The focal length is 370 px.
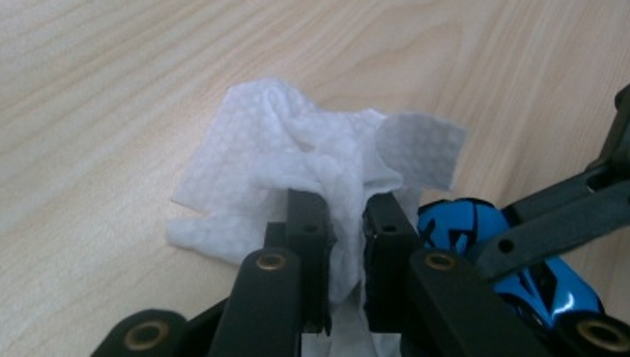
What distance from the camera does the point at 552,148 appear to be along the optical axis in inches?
6.65

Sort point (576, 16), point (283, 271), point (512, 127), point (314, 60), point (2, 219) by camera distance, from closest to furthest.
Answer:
1. point (283, 271)
2. point (2, 219)
3. point (314, 60)
4. point (512, 127)
5. point (576, 16)

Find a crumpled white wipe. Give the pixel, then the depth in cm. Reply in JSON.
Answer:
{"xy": [314, 158], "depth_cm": 9.4}

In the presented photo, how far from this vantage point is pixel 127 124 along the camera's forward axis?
0.104m

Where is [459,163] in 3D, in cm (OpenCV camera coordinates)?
(5.6, -0.6, 14.5)

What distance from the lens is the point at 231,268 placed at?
3.44 inches

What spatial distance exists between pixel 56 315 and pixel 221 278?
0.038m

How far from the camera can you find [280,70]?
0.427 feet

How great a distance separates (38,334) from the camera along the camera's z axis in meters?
0.080

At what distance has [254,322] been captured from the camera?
0.176 feet

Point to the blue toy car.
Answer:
[485,232]

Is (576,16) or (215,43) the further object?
(576,16)

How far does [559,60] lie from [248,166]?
0.613 ft

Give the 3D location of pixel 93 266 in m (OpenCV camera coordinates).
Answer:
(-0.055, 0.022, 0.089)

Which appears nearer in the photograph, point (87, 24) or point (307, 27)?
point (87, 24)

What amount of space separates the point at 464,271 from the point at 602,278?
12.6 centimetres

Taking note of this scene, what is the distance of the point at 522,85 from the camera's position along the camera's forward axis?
0.177m

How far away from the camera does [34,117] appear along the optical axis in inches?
3.76
